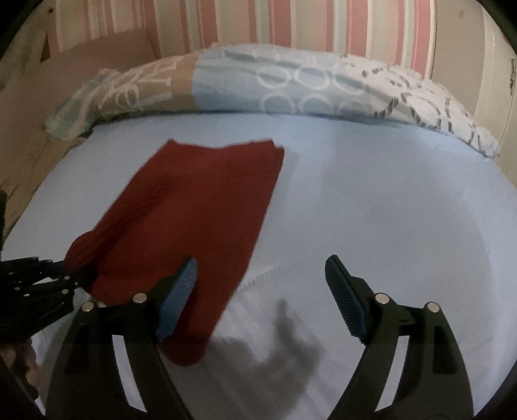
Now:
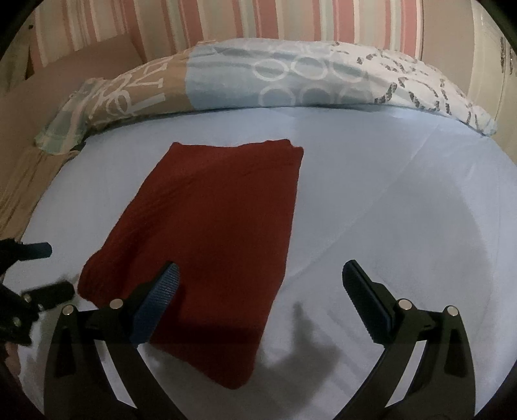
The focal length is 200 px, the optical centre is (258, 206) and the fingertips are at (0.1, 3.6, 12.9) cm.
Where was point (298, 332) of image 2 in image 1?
[280, 328]
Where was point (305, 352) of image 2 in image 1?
[287, 349]
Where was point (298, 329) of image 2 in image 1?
[281, 324]
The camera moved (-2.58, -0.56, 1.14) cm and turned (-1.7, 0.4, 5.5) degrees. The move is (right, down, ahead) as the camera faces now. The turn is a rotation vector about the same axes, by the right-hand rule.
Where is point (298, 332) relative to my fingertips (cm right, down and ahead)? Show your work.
Match in image 1: (280, 328)
Lens distortion: too large to triangulate
Depth ≈ 15.3 cm
Right of the camera ≈ 3.6 cm
Down from the camera ≈ 11.5 cm
From the fingertips = (right, down, depth) − fingertips = (3.6, 11.5, 15.3) − (0.1, 3.6, 12.9) = (3.5, 7.9, 2.4) cm
If I closed now, would that point be between the fingertips? no
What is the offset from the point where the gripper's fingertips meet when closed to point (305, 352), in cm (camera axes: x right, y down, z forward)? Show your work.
Match in image 1: (287, 349)
Lens distortion: too large to triangulate
Depth ≈ 13.9 cm
Right of the camera ≈ 4.1 cm
Down from the camera ≈ 13.0 cm
From the fingertips = (right, down, depth) − fingertips = (4.1, 13.0, 13.9) − (0.1, 3.6, 12.9) = (4.0, 9.4, 1.0) cm
If I closed now, would that point be between the fingertips? no
